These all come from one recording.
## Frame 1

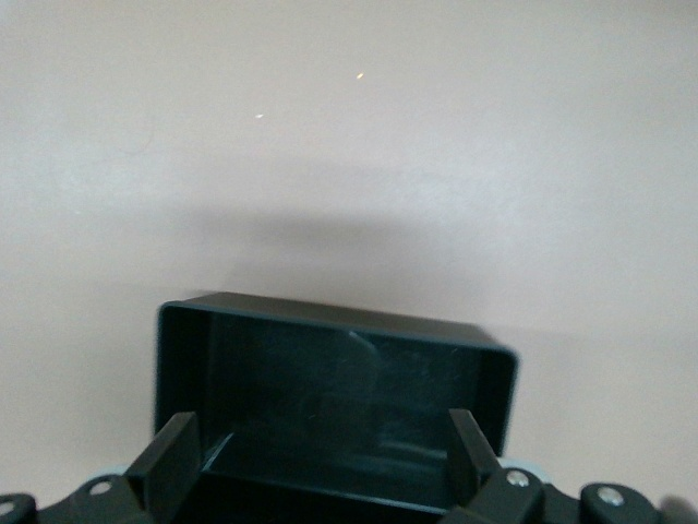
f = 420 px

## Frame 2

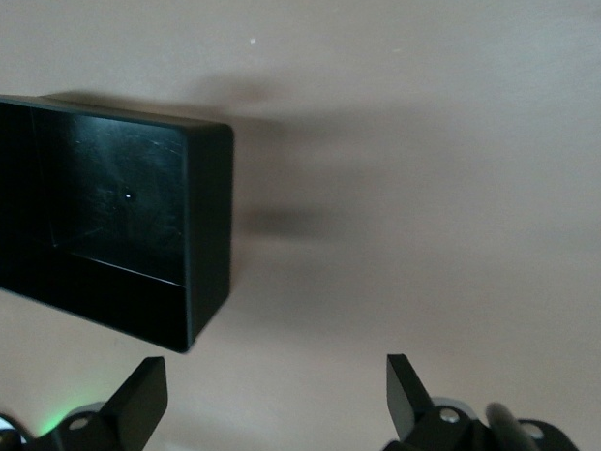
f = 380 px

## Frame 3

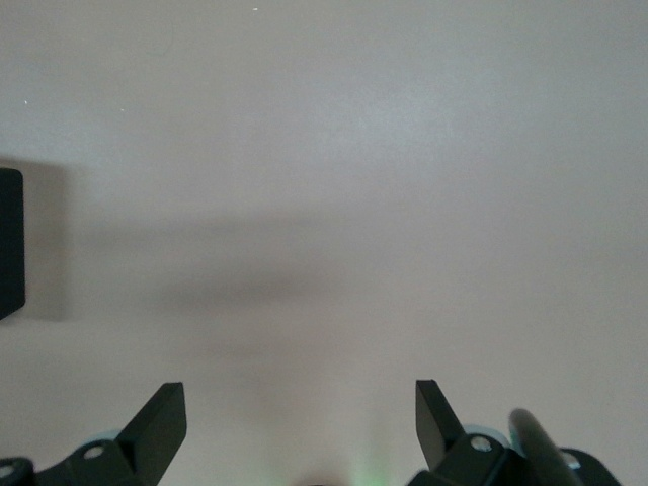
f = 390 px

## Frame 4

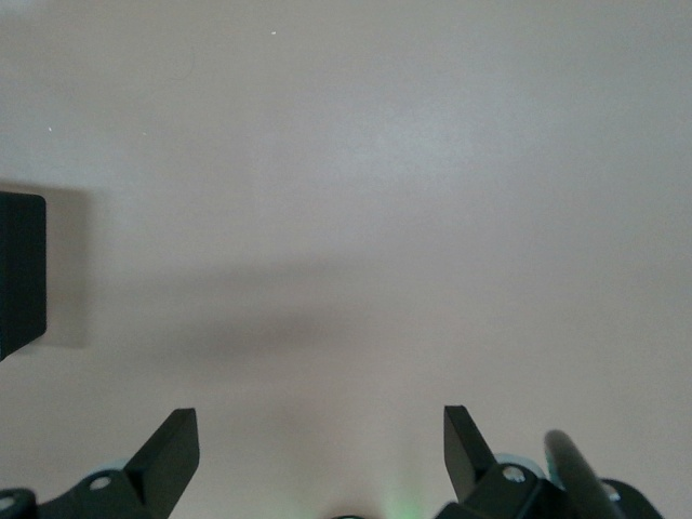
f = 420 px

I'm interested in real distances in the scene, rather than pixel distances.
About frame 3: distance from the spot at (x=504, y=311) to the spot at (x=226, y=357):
0.468 meters
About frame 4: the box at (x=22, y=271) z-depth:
0.596 meters
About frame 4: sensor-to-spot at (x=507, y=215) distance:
0.646 meters
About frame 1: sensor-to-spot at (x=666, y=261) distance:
0.436 meters
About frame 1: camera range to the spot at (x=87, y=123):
0.482 meters
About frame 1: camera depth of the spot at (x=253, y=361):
0.478 meters
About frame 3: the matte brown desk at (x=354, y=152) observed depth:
0.591 meters
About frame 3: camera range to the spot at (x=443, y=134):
0.585 meters
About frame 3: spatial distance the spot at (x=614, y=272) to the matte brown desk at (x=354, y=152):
0.460 meters
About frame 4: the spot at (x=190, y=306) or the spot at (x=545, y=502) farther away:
the spot at (x=190, y=306)
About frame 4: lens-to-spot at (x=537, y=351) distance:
0.677 meters
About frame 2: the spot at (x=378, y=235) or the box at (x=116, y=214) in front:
the spot at (x=378, y=235)
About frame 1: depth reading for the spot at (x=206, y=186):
0.476 meters
